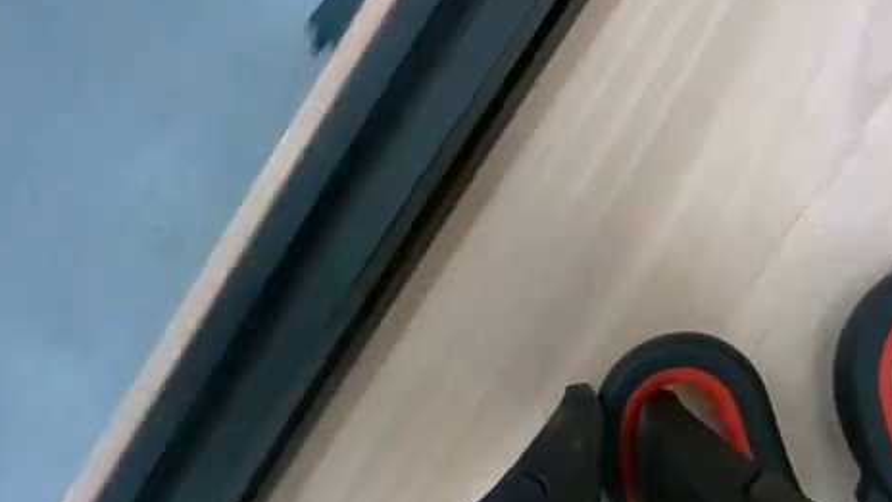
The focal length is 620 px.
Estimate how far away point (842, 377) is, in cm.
9.9
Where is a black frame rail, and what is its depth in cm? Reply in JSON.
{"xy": [481, 10], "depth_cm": 9.7}
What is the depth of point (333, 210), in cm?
10.0
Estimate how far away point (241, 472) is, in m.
0.11
